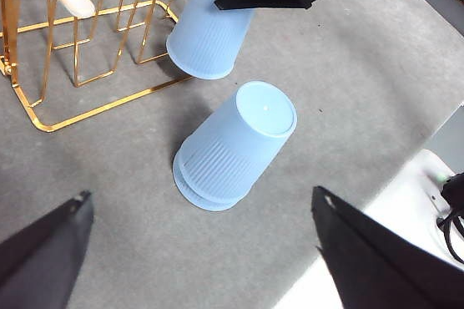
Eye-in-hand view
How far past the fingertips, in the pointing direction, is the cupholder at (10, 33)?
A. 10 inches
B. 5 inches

A. 10 inches

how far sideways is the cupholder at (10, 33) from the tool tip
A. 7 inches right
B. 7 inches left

B. 7 inches left

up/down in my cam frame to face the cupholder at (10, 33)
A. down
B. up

B. up

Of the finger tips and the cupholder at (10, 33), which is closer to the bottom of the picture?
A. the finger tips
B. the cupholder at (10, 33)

A. the finger tips

